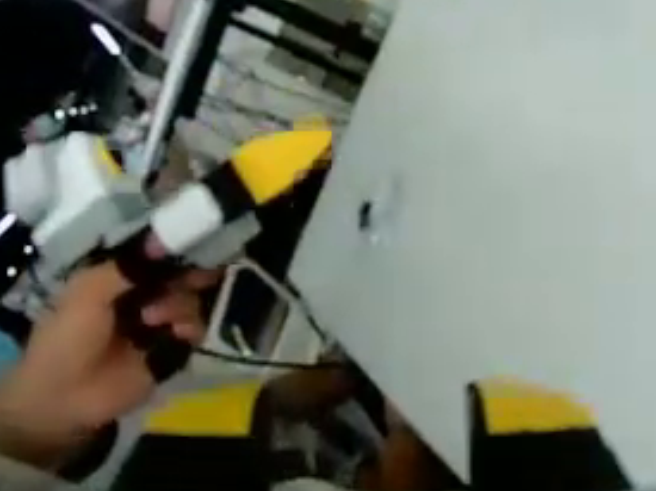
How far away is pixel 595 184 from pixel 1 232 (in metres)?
6.205

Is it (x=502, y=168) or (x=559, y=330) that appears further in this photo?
(x=502, y=168)

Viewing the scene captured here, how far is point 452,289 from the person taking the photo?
27.2cm

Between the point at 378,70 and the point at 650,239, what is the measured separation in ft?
1.148

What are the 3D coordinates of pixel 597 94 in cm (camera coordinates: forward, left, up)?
(20.8, -13.1, 7.0)

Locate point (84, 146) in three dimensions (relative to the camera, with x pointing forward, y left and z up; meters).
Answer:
(0.264, 0.143, 0.053)

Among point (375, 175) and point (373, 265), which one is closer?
point (373, 265)

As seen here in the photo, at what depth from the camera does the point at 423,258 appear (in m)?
0.305

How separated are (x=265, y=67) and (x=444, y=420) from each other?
174.0 centimetres

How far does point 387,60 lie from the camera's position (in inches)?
17.53

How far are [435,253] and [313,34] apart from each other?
53.7 cm

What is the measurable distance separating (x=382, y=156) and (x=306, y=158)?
0.542 ft

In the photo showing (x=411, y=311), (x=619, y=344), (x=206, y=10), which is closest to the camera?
(x=619, y=344)

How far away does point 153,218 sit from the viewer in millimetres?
245

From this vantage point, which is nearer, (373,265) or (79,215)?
(79,215)

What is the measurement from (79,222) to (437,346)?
20.8 cm

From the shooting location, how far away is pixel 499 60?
28.9 centimetres

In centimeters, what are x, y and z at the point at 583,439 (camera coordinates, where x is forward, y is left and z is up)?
(8.5, -4.9, -4.1)

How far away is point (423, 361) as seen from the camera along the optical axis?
0.900 ft

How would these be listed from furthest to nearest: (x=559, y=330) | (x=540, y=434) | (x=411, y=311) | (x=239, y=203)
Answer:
(x=411, y=311), (x=239, y=203), (x=559, y=330), (x=540, y=434)

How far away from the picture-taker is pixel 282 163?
0.245 m

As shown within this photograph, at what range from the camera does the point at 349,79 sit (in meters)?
1.623

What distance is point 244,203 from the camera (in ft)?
0.796
